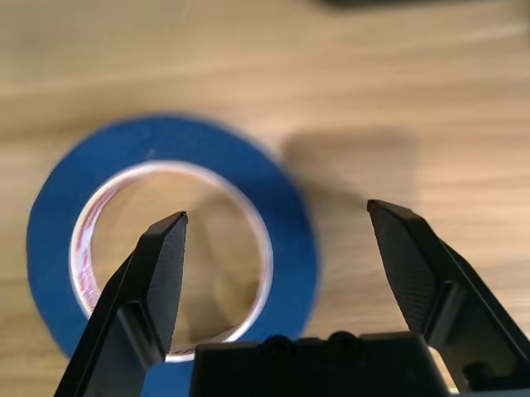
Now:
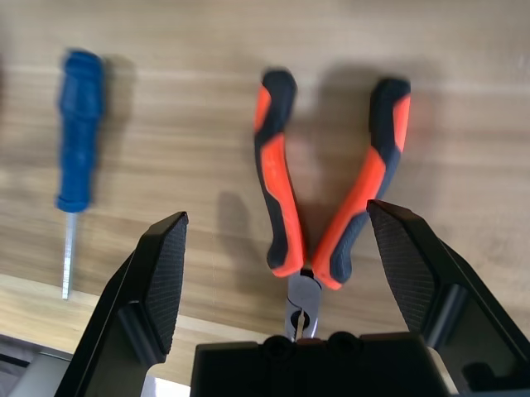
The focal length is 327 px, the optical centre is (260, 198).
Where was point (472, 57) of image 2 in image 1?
[28, 58]
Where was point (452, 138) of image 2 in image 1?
[37, 134]
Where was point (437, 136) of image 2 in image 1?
[24, 135]
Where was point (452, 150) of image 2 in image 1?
[41, 145]
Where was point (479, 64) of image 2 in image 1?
[35, 63]
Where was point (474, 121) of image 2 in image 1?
[49, 116]
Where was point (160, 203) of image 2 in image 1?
out of view
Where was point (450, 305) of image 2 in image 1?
on the gripper
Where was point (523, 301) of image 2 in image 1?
hidden
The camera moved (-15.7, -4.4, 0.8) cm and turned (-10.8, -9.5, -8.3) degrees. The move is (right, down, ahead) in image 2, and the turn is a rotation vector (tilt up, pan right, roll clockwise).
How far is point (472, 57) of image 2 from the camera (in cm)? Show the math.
In image 1: (28, 58)
Lens distortion: small
Corrected for the turn = (28, 58) rotated by (10.8, 9.5, 8.3) degrees = (108, -34)
Shift in x = 108 − 472 = -364 px
Pixels from centre = 108 − 260 = -152 px
Depth = (focal length × move right − pixels from centre × move ahead) / shift = (327 × (-15.7) − (-152) × 0.8) / (-364) = (-5133.9 − (-121.6)) / (-364) = -5012.3 / (-364) = 13.8 cm
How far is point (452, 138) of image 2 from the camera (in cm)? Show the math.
In image 1: (37, 134)
Lens distortion: small
Corrected for the turn = (37, 134) rotated by (10.8, 9.5, 8.3) degrees = (113, 48)
Shift in x = 113 − 452 = -339 px
Pixels from centre = 113 − 260 = -147 px
Depth = (focal length × move right − pixels from centre × move ahead) / shift = (327 × (-15.7) − (-147) × 0.8) / (-339) = (-5133.9 − (-117.6)) / (-339) = -5016.3 / (-339) = 14.8 cm
